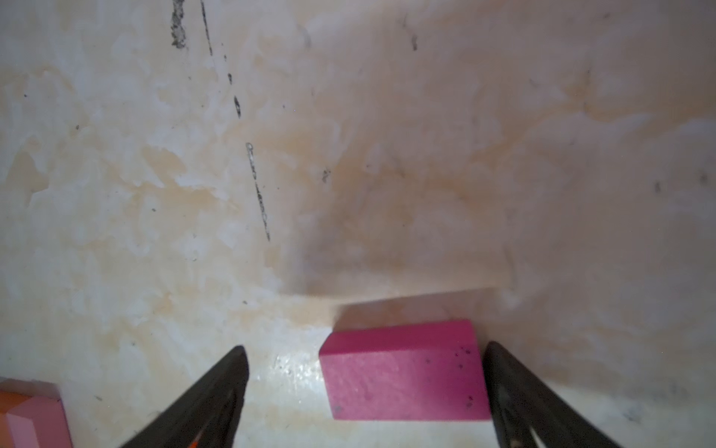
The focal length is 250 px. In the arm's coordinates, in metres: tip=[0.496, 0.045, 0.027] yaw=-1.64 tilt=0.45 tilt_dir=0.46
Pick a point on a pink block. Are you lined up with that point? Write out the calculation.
Pink block: pixel (406, 372)
Where the gripper would land: (362, 362)
Offset right in the image ≈ 0.017 m
Offset up in the image ≈ -0.001 m
Image right, in the arm's axes = (cos(yaw), sin(yaw)) = (cos(-1.64), sin(-1.64)) = (-0.069, -0.998)
Image up, in the arm's axes = (-sin(yaw), cos(yaw)) = (0.998, -0.069)
Move = offset right × image right + offset up × image up = 0.017 × (-0.069, -0.998) + (-0.001) × (0.998, -0.069) = (-0.002, -0.017) m
New position = tip + move = (0.496, 0.045) + (-0.002, -0.017) = (0.494, 0.028) m
Length of the move = √((-0.002)² + (-0.017)²) = 0.017 m
Lined up (within 0.02 m)? 0.017 < 0.02, so yes
